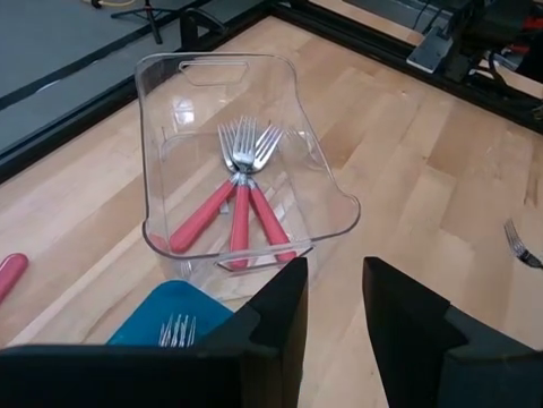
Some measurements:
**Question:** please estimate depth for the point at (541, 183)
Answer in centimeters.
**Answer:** 50.1cm

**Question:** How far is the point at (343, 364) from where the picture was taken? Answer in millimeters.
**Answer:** 321mm

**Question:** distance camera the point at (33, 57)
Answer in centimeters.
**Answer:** 195.5cm

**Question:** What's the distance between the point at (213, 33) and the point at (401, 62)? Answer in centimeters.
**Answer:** 32.6cm

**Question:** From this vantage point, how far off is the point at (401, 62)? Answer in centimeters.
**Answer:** 63.2cm

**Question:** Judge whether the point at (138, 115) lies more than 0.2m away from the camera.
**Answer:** yes

